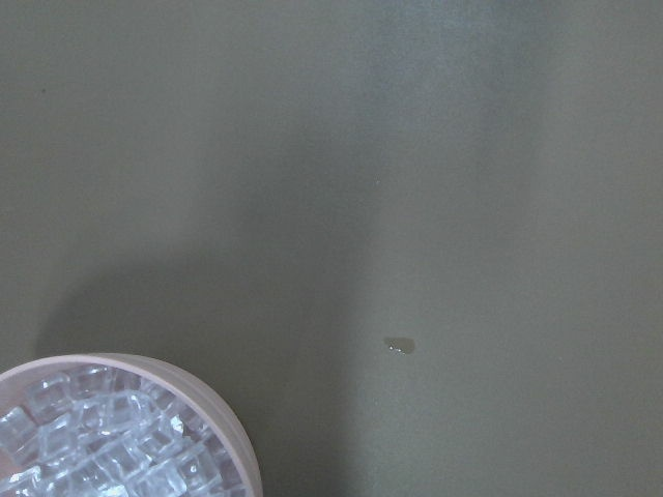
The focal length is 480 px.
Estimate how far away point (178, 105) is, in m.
0.354
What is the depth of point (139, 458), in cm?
30.0
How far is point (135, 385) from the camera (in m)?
0.303
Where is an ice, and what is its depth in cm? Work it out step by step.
Pixel: (47, 396)
Edge pixels: (29, 408), (68, 389)
Apparent size = √((68 - 29)² + (408 - 389)²) = 43 px
Real size ≈ 2.7 cm
Distance from the camera = focal length × real size / apparent size = 480 × 2.7 / 43 = 30.1 cm
